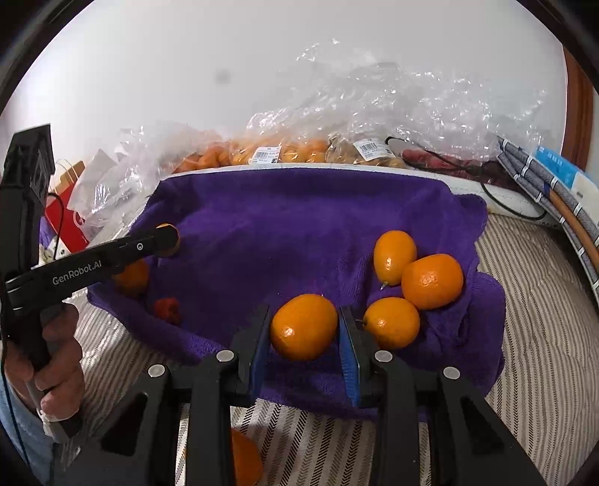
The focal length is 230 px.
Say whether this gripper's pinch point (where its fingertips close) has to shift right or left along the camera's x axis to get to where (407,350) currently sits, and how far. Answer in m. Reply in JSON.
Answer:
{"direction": "right", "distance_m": 0.059}

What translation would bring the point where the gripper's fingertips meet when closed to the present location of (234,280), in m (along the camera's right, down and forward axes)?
(-0.057, -0.015, 0.050)

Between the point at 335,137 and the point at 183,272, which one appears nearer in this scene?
the point at 183,272

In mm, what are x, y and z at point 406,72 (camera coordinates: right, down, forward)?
(166, -295, 258)

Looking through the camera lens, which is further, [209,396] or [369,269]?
[369,269]

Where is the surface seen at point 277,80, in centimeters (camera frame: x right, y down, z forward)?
(-4.6, -30.5, 31.7)

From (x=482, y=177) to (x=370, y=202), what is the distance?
16.5 centimetres

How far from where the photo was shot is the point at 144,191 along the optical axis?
27.2cm

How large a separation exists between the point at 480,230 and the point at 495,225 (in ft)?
0.153

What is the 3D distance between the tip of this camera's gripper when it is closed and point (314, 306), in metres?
0.022

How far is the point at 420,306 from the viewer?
0.393 feet

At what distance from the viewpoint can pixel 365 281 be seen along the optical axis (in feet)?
0.512

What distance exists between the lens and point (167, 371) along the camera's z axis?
0.063 meters

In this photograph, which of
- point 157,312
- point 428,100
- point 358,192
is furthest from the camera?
point 428,100

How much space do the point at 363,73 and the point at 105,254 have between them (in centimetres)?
40.4

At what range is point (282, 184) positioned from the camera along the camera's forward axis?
0.253m

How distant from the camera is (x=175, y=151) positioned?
30.6 cm

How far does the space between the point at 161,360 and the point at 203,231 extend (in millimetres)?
146

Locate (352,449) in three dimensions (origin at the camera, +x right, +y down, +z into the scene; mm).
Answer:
(26, 104, 88)

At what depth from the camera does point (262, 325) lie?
0.319 ft

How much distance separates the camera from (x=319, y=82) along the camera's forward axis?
304mm

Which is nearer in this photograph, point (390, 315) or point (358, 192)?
point (390, 315)

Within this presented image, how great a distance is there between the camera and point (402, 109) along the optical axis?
0.268 meters

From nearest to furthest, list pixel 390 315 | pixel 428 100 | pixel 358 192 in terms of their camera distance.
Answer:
pixel 390 315 < pixel 358 192 < pixel 428 100

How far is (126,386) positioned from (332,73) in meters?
0.473

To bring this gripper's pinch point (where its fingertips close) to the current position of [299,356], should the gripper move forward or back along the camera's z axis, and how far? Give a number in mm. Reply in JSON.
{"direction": "back", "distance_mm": 30}

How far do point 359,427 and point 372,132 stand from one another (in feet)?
1.064
